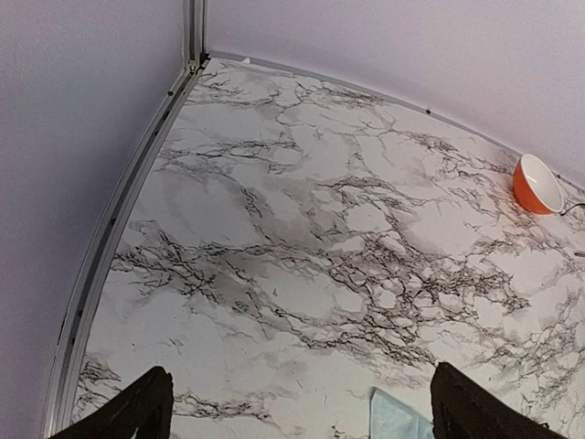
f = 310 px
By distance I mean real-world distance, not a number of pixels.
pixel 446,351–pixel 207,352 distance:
26 cm.
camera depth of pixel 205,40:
45 cm.
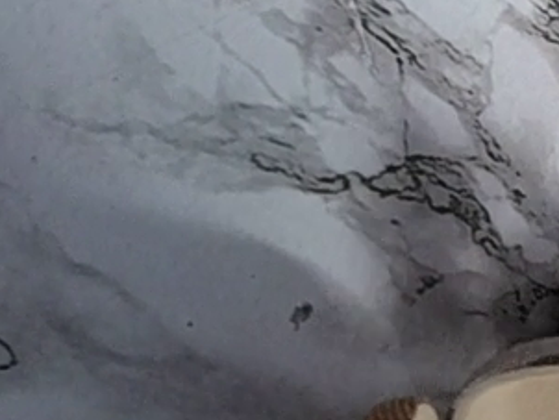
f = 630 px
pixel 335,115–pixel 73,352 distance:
6 cm.
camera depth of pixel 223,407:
10 cm.
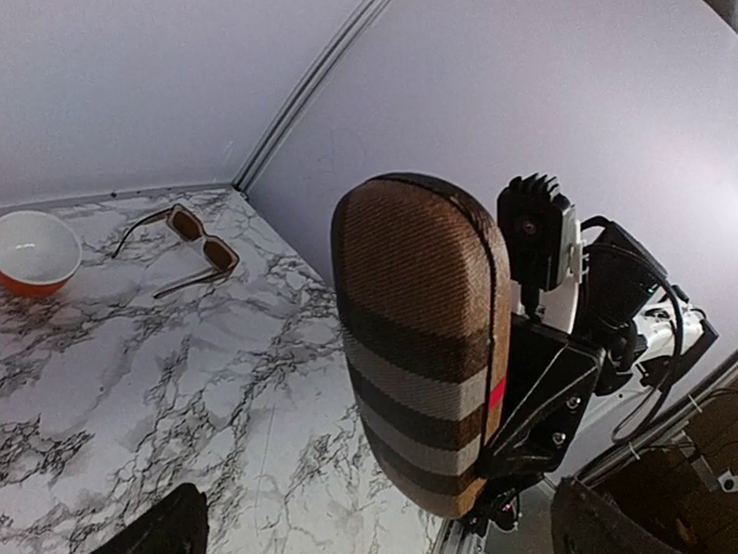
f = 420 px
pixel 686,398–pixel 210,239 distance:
94 cm.
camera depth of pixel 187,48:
53 cm.
